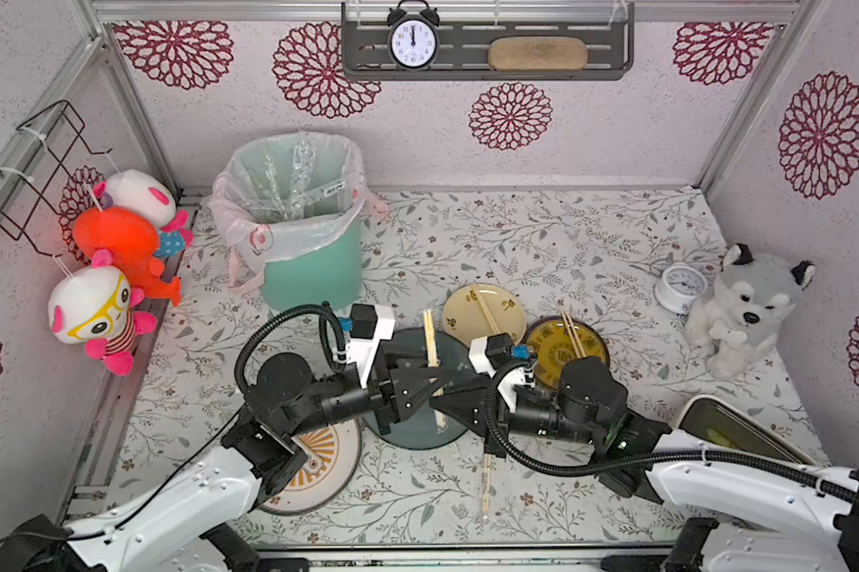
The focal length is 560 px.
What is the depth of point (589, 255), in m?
1.13
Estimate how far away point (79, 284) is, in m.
0.82
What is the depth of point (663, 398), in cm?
93.2
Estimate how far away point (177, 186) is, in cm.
125.9
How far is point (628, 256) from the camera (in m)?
1.13
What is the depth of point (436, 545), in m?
0.80
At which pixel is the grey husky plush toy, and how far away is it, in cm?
(735, 324), 86.3 cm
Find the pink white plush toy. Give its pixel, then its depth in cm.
(132, 191), 95.4 cm
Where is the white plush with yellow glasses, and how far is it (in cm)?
(96, 308), 80.2 cm
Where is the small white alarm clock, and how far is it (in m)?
(681, 284), 1.036 m
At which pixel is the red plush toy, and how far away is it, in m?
(128, 235), 0.910 m
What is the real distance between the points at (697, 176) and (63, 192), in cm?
125.7
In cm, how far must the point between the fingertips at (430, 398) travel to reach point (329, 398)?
13.5
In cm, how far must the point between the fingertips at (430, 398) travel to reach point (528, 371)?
13.6
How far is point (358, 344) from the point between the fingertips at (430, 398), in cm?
14.0
